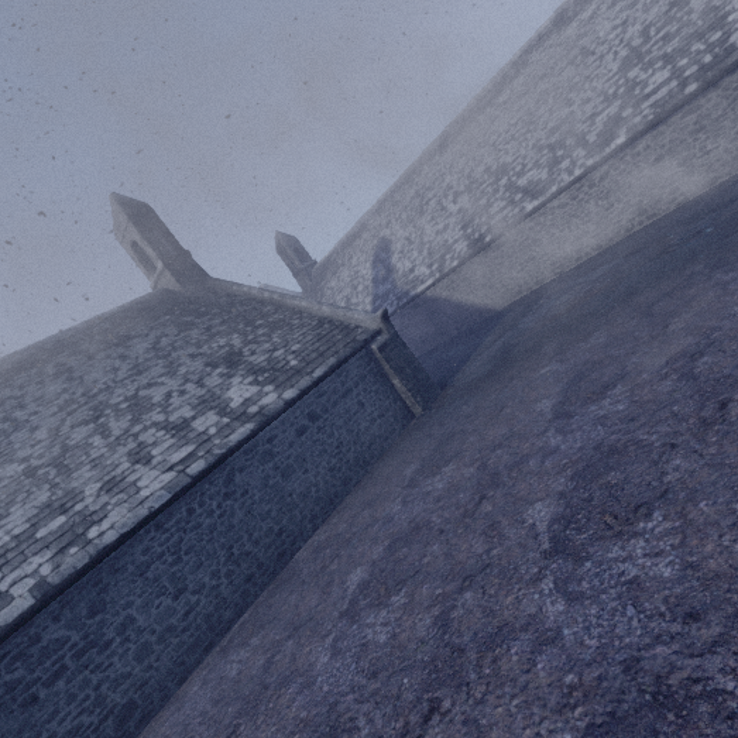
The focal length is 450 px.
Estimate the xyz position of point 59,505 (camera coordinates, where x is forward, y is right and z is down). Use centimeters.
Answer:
(878, -619, 274)

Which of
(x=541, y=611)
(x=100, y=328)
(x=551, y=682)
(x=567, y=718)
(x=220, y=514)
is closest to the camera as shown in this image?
(x=567, y=718)

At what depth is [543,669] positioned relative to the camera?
12.5 ft

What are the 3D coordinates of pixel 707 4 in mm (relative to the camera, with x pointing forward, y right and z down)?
(14824, 10507, -11282)

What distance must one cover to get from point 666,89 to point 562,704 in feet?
60.2

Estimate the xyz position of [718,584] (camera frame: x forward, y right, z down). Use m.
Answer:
(3.52, 2.73, 1.69)

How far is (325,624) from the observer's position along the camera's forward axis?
6696 millimetres

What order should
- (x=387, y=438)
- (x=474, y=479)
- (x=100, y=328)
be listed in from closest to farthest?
1. (x=474, y=479)
2. (x=387, y=438)
3. (x=100, y=328)

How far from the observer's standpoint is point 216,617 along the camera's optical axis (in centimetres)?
876

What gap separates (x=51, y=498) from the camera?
29.3 ft

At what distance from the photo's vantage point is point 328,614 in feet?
22.6

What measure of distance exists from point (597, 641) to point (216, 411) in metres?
9.46

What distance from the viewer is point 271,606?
8550 mm

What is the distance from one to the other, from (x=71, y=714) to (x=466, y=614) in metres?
6.89

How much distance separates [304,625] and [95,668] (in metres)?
3.77

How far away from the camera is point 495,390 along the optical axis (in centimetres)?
1133

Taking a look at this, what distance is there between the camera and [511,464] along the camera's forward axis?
24.2 feet

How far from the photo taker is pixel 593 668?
354 centimetres

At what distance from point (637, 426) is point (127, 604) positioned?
8.95 m

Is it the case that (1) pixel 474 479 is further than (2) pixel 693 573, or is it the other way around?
(1) pixel 474 479

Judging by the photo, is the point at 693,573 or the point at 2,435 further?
the point at 2,435

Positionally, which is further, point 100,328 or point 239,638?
point 100,328

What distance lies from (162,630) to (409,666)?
5.69 metres
